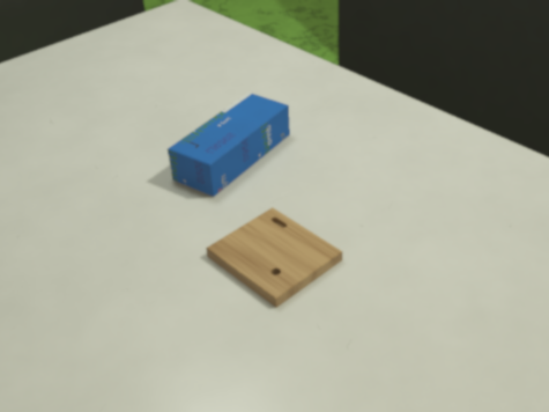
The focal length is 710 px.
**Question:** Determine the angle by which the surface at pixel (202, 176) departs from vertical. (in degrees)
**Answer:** 0°

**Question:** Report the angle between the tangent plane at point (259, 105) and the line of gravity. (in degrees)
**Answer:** 90°

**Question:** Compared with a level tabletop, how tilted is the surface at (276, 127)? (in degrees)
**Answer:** 90°

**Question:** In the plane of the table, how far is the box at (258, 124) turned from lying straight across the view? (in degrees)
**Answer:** 55°

